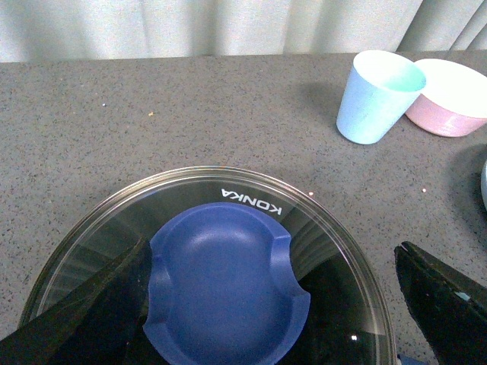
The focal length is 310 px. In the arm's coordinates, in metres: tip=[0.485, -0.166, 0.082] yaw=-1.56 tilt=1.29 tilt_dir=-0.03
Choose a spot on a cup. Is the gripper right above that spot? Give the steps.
Cup: at (364, 110)
Going straight down, the gripper lands at: (262, 269)
Offset right in the image ≈ 0.126 m
Offset up in the image ≈ 0.220 m
Image right, in the arm's axes = (cos(yaw), sin(yaw)) = (cos(-1.56), sin(-1.56)) = (0.011, -1.000)
Image up, in the arm's axes = (-sin(yaw), cos(yaw)) = (1.000, 0.011)
Move = offset right * image right + offset up * image up = 0.126 * (0.011, -1.000) + 0.220 * (1.000, 0.011) = (0.221, -0.124) m
Target = tip + move = (0.485, -0.166) + (0.221, -0.124) = (0.706, -0.290) m
Length of the move = sqrt(0.221^2 + (-0.124)^2) = 0.253 m
Lined up (within 0.02 m)? 0.253 >= 0.02, so no
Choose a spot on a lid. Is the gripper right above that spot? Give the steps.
Lid: at (127, 213)
Going straight down, the gripper lands at: (262, 269)
Offset right in the image ≈ -0.066 m
Offset up in the image ≈ 0.051 m
Image right, in the arm's axes = (cos(yaw), sin(yaw)) = (cos(-1.56), sin(-1.56)) = (0.011, -1.000)
Image up, in the arm's axes = (-sin(yaw), cos(yaw)) = (1.000, 0.011)
Move = offset right * image right + offset up * image up = -0.066 * (0.011, -1.000) + 0.051 * (1.000, 0.011) = (0.050, 0.067) m
Target = tip + move = (0.485, -0.166) + (0.050, 0.067) = (0.535, -0.099) m
Length of the move = sqrt(0.050^2 + 0.067^2) = 0.084 m
Lined up (within 0.02 m)? 0.084 >= 0.02, so no
